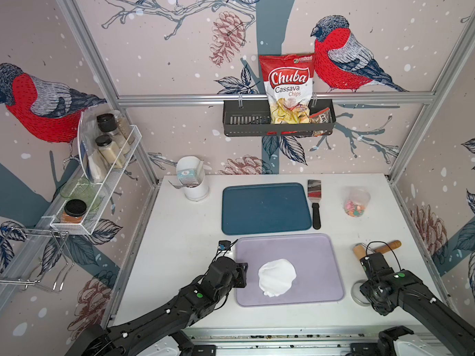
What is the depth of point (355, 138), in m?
1.139
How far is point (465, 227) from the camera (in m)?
0.835
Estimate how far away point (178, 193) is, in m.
1.177
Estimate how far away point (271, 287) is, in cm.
87.9
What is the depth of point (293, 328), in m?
0.820
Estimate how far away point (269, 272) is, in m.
0.917
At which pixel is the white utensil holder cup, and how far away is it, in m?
(200, 192), 1.114 m
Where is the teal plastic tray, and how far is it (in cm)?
(253, 209), 110.6 cm
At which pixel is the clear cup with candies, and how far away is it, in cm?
(357, 199), 103.1 cm
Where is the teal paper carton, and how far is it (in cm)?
(188, 177), 106.3 cm
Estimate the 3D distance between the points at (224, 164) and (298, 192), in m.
0.381
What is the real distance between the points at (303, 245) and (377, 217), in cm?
35.5
